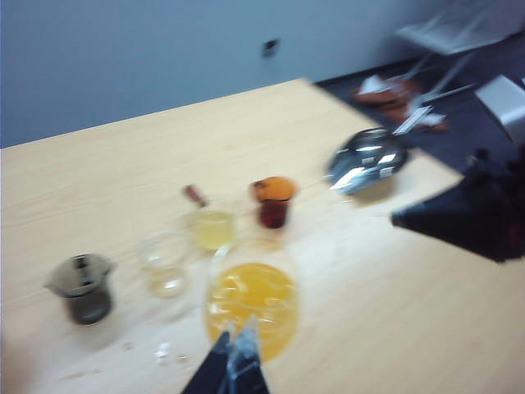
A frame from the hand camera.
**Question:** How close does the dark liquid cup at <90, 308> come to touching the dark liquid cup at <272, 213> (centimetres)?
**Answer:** 23.5 centimetres

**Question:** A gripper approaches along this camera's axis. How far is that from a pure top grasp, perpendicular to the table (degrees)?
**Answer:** 49°

